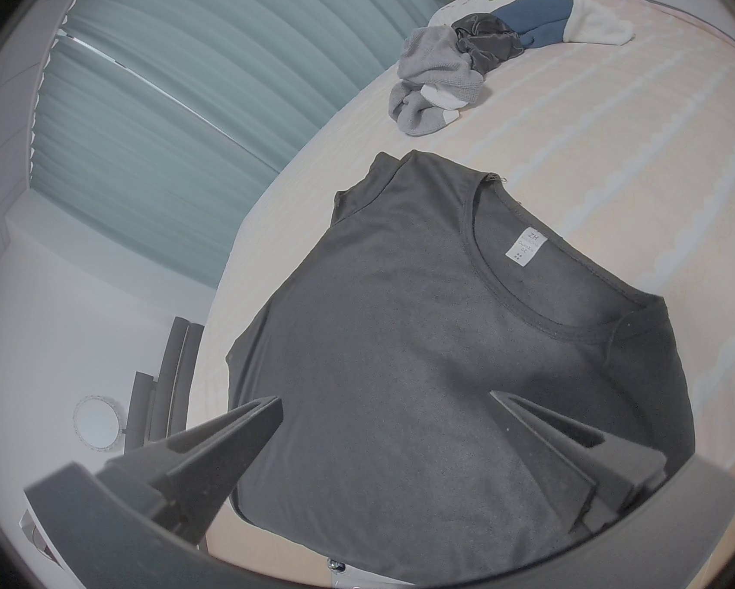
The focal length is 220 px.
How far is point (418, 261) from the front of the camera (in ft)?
0.72

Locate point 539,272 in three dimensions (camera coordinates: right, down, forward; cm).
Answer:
(12.6, -1.6, 13.8)

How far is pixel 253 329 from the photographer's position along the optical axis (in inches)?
16.89

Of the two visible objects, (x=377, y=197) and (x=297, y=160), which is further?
(x=297, y=160)

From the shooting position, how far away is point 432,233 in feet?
0.71

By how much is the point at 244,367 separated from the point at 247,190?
1673 mm

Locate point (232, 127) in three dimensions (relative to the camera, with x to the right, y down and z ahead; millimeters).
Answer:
(-942, -1121, 1169)

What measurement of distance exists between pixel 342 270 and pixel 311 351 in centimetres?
11.4

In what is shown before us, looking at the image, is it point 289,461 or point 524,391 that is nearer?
point 524,391

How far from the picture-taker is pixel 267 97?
1059mm

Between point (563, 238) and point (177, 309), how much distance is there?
302.3 cm

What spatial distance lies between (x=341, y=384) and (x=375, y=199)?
24.8 centimetres

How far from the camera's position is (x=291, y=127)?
1240 mm

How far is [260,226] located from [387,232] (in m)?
0.78

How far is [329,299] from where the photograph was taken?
11.71 inches

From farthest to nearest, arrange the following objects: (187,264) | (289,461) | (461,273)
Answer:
(187,264) → (289,461) → (461,273)

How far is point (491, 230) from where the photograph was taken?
175 mm

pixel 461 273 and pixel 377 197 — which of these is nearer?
pixel 461 273

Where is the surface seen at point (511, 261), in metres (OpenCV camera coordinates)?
(0.114, -0.025, 0.156)

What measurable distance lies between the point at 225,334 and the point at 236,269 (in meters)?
0.36

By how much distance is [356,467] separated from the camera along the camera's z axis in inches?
7.07

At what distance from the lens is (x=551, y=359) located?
0.11m

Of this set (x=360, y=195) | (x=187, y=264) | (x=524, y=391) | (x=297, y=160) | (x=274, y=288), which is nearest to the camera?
(x=524, y=391)
